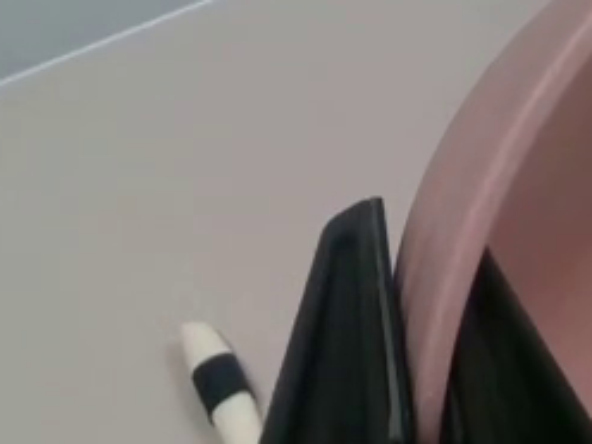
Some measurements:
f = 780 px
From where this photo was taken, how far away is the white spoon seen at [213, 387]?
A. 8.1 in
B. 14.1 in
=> B.
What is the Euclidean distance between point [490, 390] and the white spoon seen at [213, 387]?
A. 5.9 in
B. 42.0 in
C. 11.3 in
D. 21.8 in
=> C.
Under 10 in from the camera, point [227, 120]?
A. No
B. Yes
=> A.
